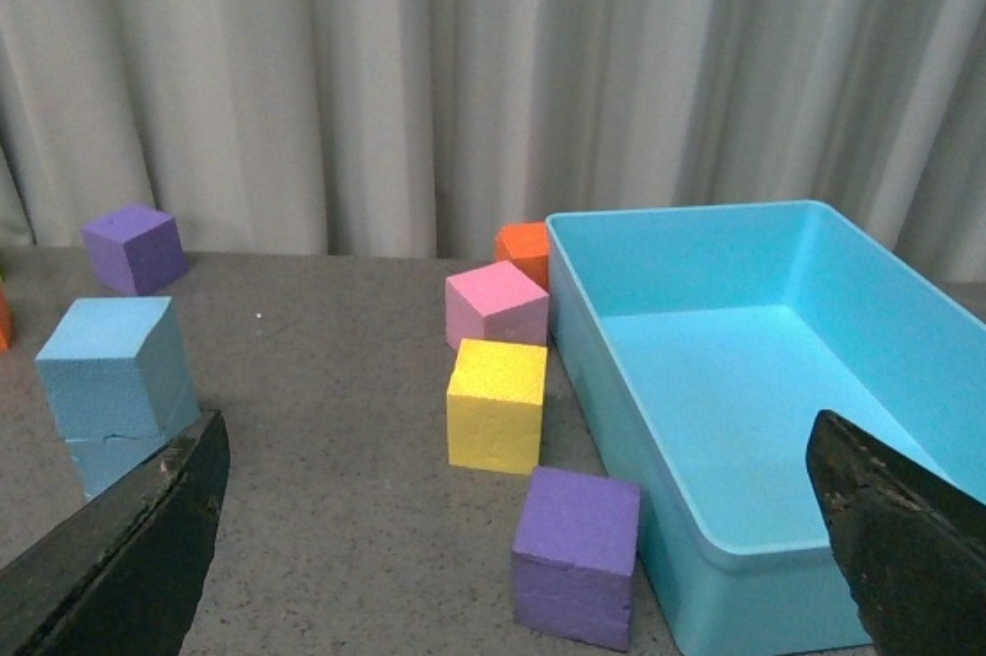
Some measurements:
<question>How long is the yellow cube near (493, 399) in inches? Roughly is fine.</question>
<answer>3 in</answer>
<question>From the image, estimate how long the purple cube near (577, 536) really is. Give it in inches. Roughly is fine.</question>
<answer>3 in</answer>
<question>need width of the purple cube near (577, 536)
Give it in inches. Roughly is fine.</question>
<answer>2 in</answer>
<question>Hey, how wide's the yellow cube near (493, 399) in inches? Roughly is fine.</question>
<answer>2 in</answer>
